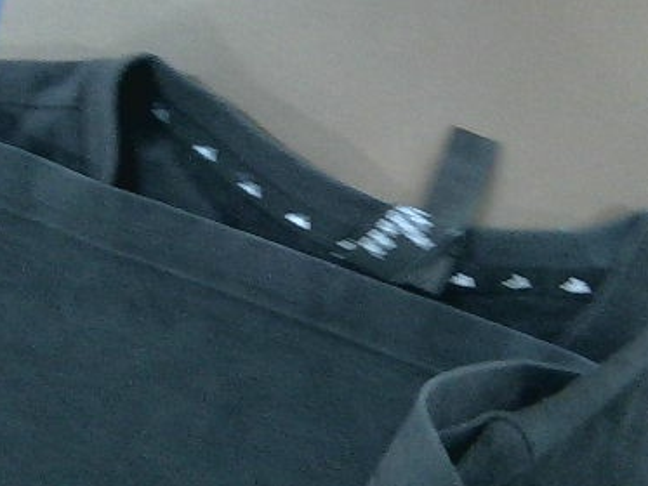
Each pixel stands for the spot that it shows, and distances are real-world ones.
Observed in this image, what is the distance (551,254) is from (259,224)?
3.83 inches

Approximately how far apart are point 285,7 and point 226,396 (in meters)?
0.132

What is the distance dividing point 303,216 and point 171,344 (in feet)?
0.202

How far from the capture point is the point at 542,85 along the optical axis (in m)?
0.268

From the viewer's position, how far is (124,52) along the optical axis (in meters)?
0.279

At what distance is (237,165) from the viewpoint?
0.272 meters

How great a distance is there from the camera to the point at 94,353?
269mm

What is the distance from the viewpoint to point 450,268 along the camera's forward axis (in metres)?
0.268

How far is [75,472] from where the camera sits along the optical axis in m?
0.265

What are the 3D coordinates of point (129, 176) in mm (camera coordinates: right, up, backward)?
(-68, 23, -279)

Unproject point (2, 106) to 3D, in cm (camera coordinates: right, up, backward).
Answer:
(-11.3, 4.8, -27.9)

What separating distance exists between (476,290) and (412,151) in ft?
0.170

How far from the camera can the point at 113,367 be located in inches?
10.56

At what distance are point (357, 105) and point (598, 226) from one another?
0.296ft

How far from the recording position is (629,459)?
0.822 feet

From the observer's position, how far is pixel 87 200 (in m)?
0.268

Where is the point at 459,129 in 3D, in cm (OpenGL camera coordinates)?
(4.6, 3.9, -27.3)

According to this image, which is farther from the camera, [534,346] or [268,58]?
[268,58]

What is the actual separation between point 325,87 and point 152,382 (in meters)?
0.116

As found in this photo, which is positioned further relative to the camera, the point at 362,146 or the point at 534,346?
the point at 362,146
